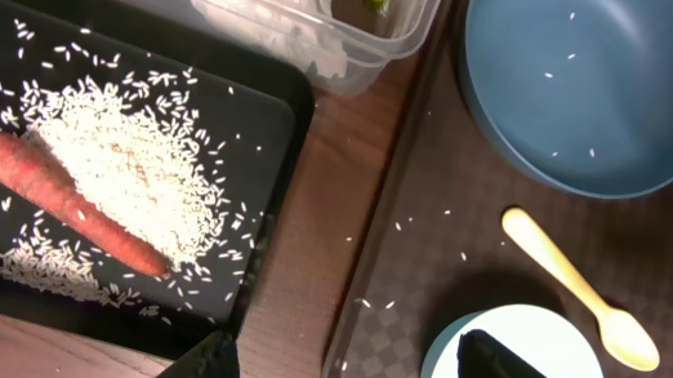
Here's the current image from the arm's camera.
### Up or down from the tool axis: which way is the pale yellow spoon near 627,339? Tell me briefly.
Move down.

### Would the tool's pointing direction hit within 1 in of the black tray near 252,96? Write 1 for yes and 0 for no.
0

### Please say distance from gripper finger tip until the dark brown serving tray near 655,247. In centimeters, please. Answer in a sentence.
The distance separating the dark brown serving tray near 655,247 from the fingertips is 34.7 cm.

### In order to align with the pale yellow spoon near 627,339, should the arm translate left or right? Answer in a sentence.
With the gripper as reference, the pale yellow spoon near 627,339 sits to the right.

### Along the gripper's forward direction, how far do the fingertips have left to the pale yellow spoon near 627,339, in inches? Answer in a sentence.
For the fingertips to be even with the pale yellow spoon near 627,339, the arm must advance 6.6 in.

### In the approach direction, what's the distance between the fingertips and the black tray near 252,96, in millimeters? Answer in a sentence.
The fingertips would come level with the black tray near 252,96 after a forward move of 224 mm.

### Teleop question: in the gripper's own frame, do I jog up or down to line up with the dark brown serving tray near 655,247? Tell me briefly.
It's down in the gripper's frame.

